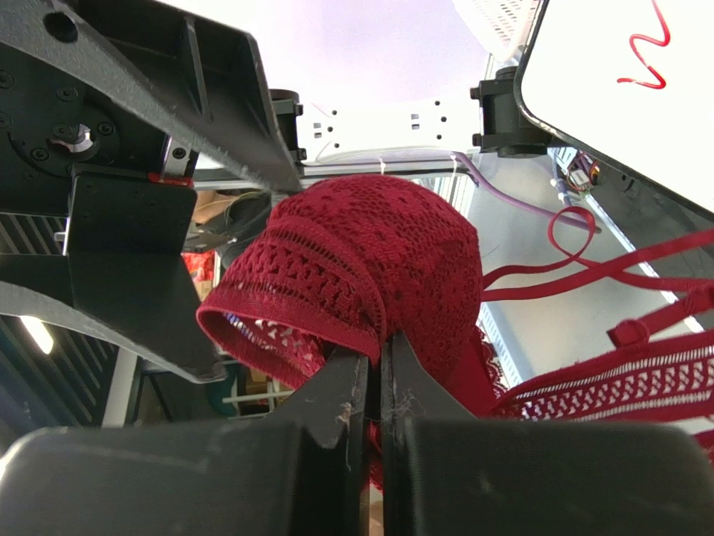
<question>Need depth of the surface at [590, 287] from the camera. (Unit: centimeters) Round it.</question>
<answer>Looks like 58 cm.</answer>
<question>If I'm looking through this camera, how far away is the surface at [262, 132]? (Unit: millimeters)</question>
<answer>Roughly 167 mm from the viewpoint.</answer>
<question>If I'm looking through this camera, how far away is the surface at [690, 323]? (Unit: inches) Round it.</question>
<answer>Depth: 17 in.</answer>
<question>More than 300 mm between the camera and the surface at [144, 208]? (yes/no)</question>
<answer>no</answer>
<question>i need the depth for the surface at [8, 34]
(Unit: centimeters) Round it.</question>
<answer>That's 14 cm.</answer>
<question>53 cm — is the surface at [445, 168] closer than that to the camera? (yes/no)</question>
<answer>no</answer>
